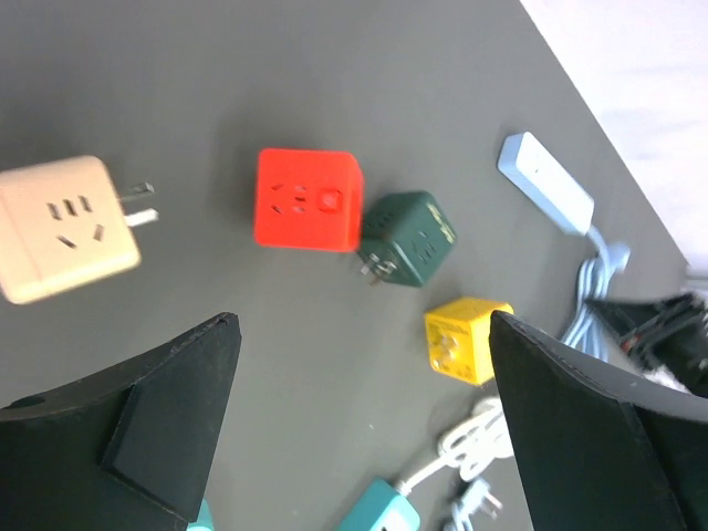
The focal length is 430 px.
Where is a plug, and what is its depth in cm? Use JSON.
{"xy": [68, 238], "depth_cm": 19.9}
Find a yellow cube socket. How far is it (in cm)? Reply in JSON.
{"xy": [458, 325], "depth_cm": 38.4}
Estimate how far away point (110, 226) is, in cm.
20.9
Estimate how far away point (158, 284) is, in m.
0.275
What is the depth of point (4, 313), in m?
0.231
